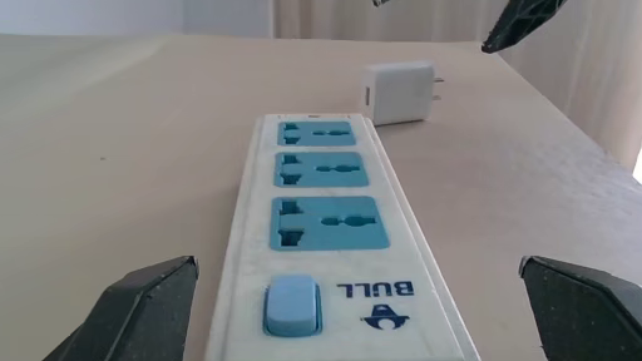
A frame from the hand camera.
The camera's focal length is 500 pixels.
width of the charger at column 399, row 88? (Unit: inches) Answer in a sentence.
That'd be about 2.0 in.
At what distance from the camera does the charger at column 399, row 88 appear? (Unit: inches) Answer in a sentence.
I'd say 12.9 in.
